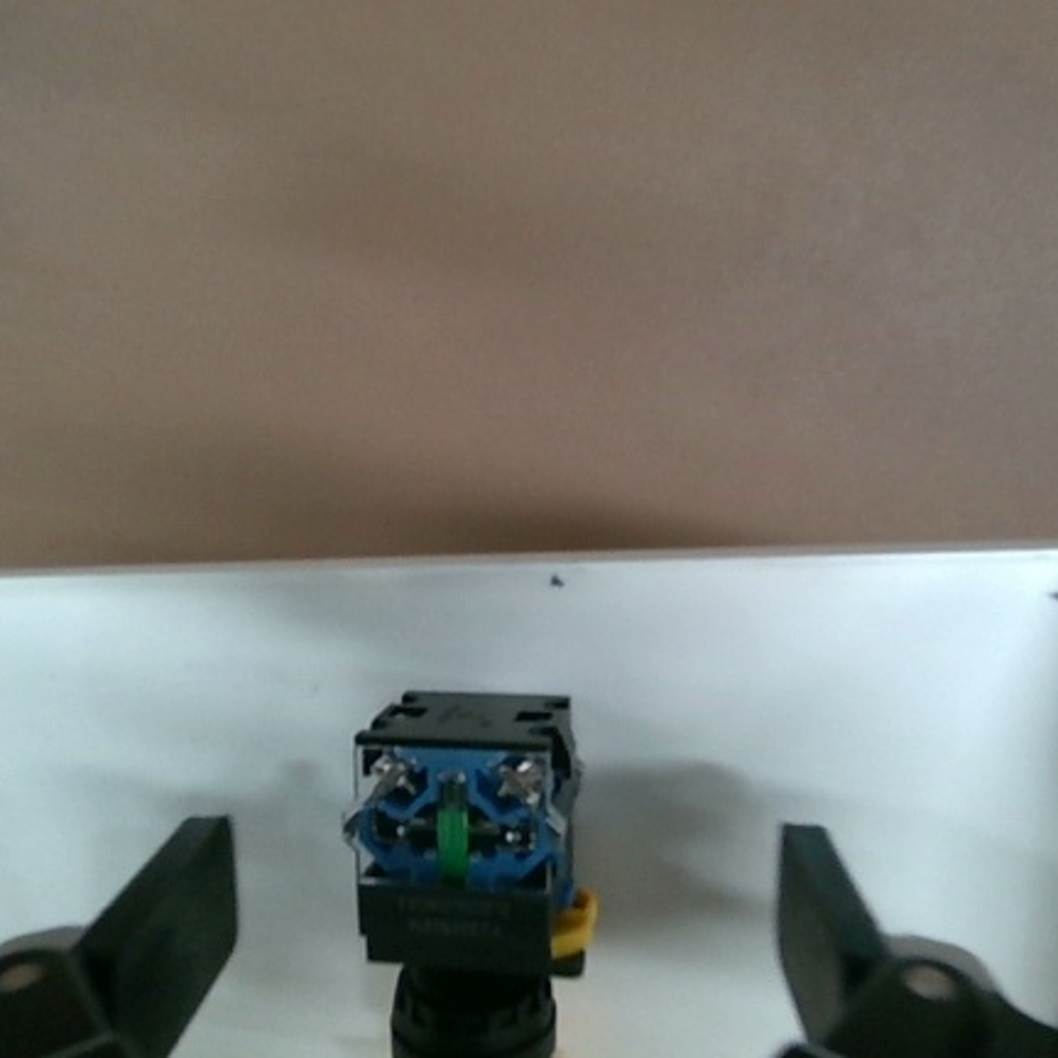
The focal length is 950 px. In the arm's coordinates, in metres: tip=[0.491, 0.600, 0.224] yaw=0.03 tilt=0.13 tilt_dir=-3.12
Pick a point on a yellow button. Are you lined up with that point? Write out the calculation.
Yellow button: at (461, 848)
Where the gripper would land: (514, 843)
Error right in the image ≈ -0.007 m
Error up in the image ≈ 0.003 m
Image right, in the arm's axes = (cos(yaw), sin(yaw)) = (cos(0.03), sin(0.03)) = (1.000, 0.030)
Image up, in the arm's axes = (-sin(yaw), cos(yaw)) = (-0.030, 1.000)
Move = error right × image right + error up × image up = -0.007 × (1.000, 0.030) + 0.003 × (-0.030, 1.000) = (-0.007, 0.003) m
New position = tip + move = (0.491, 0.600) + (-0.007, 0.003) = (0.484, 0.603) m
Distance to move = √((-0.007)² + 0.003²) = 0.008 m
Lined up (within 0.02 m)? 0.008 < 0.02, so yes
